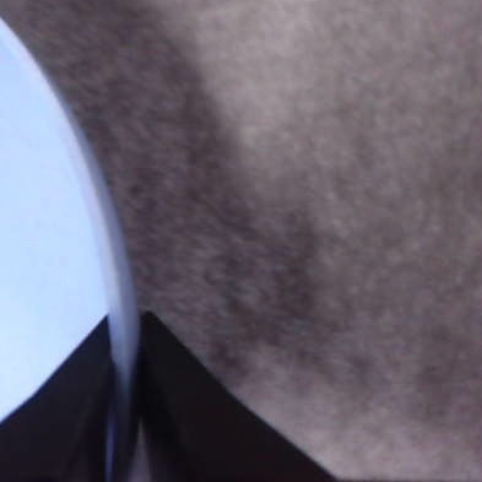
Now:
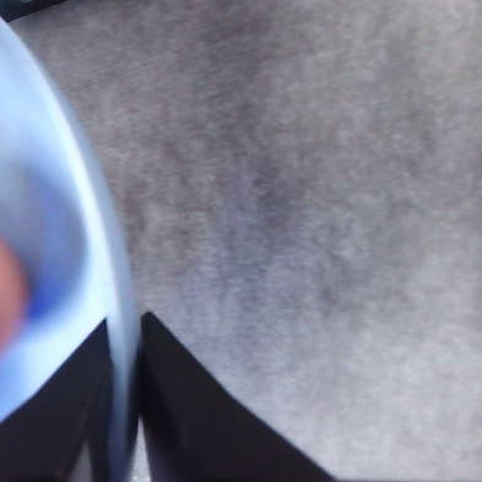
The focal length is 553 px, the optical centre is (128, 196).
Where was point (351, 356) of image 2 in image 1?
hidden
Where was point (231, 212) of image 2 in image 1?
hidden
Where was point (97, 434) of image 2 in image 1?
on the gripper
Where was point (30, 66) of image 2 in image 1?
moved
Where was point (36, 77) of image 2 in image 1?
moved
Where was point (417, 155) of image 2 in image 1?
[348, 169]
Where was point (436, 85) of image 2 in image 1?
[379, 68]
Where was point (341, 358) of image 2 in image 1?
hidden
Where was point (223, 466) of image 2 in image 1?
on the gripper
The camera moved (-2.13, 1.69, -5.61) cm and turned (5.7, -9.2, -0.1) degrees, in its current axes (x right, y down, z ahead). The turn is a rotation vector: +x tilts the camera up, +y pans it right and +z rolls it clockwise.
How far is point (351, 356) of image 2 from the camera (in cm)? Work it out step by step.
Same point in image 1: hidden, so can't triangulate
Depth by eye: about 16.8 cm
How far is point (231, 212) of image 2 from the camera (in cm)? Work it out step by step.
Same point in image 1: hidden, so can't triangulate
Depth by eye: about 19.7 cm
